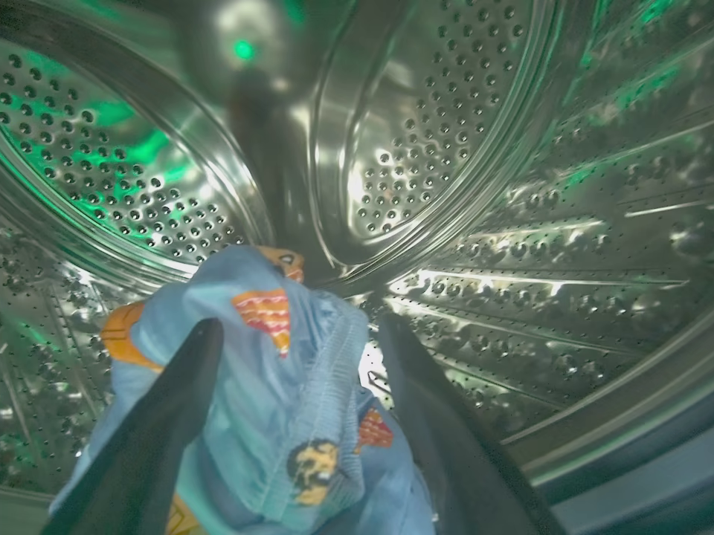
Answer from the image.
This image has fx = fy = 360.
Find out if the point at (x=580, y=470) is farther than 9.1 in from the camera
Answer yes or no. no
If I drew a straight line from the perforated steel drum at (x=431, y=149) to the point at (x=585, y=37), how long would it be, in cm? 14.3 cm
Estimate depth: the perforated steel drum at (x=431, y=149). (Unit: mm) 379 mm
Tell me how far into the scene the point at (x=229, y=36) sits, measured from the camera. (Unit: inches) 10.5 in
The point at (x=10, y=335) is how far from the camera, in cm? 22.7 cm
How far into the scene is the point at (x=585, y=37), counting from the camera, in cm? 30.1 cm
